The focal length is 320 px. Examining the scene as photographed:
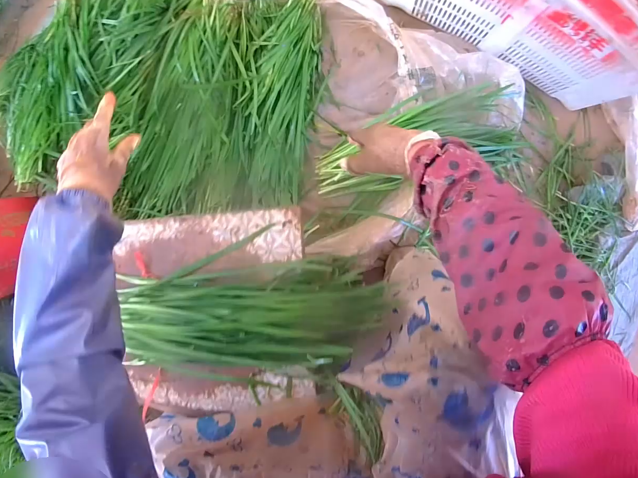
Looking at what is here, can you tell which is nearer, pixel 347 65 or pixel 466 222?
pixel 466 222

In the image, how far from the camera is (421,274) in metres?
0.471

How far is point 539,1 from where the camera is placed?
1.080 feet

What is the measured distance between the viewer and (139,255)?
43.6 cm

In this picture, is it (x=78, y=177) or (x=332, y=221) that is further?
(x=332, y=221)

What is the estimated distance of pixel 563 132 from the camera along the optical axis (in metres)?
0.607

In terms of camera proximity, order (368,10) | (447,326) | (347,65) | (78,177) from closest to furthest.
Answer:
1. (78,177)
2. (447,326)
3. (368,10)
4. (347,65)

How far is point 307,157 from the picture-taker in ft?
2.197

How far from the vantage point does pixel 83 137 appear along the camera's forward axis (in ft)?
0.862

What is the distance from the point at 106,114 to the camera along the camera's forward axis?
0.941 feet

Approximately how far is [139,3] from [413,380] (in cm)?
78.4

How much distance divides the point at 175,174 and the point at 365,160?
367 mm

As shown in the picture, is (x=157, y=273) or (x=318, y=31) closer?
(x=157, y=273)

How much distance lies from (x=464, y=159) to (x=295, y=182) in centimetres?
39.1

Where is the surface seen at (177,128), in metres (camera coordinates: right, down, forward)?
(-0.273, -0.211, 0.556)

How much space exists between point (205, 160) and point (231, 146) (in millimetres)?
58

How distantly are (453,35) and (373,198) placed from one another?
17.26 inches

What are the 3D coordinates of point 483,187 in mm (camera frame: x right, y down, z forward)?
(151, -45, 267)

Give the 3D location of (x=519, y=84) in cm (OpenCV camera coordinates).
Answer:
(43.5, -32.3, 53.7)

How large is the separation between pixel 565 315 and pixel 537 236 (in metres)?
0.073

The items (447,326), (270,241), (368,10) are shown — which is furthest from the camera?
(368,10)

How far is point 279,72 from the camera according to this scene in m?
0.570

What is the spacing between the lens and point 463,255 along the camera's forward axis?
0.879ft
